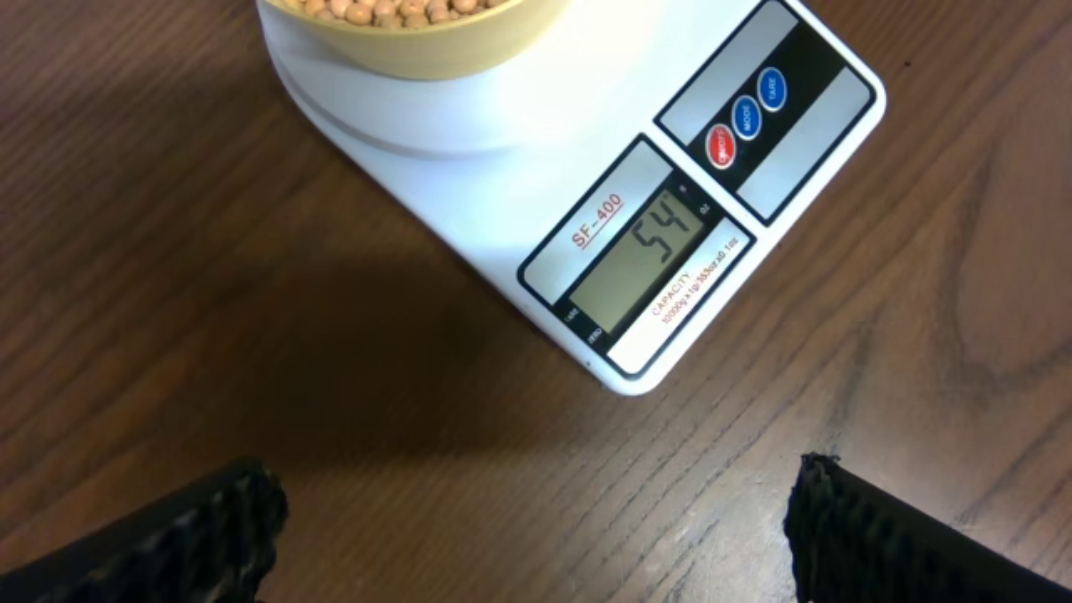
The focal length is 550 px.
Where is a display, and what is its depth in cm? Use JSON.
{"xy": [664, 228], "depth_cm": 18.8}
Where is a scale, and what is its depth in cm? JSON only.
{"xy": [612, 166], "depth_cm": 18.7}
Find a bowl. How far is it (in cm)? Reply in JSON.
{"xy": [444, 51], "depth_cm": 14.8}
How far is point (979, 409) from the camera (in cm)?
19.4
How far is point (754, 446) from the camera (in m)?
0.193
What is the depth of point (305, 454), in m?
0.193
